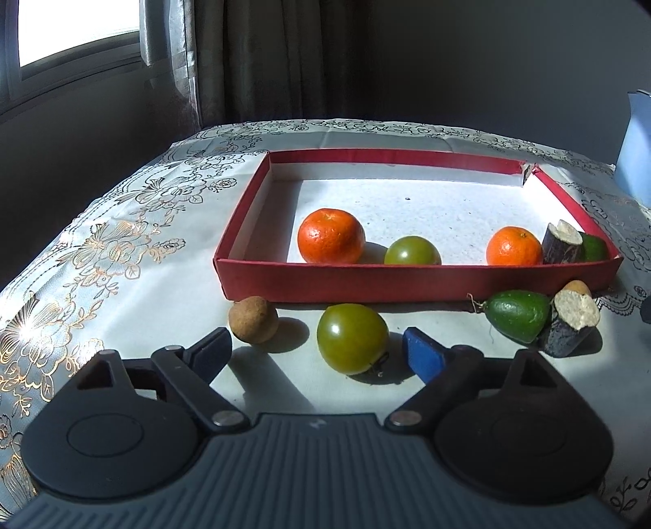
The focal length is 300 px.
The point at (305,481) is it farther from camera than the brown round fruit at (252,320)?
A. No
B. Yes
A.
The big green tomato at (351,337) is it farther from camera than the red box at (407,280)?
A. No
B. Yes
A.
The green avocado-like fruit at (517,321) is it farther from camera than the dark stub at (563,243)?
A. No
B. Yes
A.
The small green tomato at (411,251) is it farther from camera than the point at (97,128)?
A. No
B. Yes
A.
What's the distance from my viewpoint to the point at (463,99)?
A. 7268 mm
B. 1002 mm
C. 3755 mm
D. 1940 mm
B.
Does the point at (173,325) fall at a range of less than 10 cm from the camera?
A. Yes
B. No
B.
